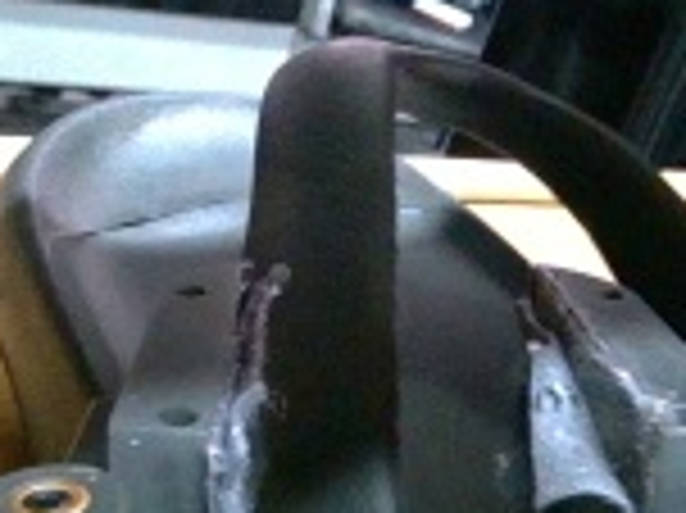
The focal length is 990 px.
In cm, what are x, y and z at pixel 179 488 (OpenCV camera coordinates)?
(-1.3, 1.8, 7.5)

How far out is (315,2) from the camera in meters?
1.89

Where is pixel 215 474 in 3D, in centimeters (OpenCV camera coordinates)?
(-1.0, 1.7, 7.6)

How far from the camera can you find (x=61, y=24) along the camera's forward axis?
1694mm

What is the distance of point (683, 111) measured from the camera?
1479mm

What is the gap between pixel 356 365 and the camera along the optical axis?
94 millimetres

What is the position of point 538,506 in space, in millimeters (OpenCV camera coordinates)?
(16, 21, 83)

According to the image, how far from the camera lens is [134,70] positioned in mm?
1786

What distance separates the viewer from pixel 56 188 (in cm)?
20.0

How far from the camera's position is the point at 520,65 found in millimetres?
1613

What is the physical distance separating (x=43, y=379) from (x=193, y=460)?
0.09m

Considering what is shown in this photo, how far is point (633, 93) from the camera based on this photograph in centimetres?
156.7

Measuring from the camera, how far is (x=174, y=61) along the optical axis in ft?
5.91
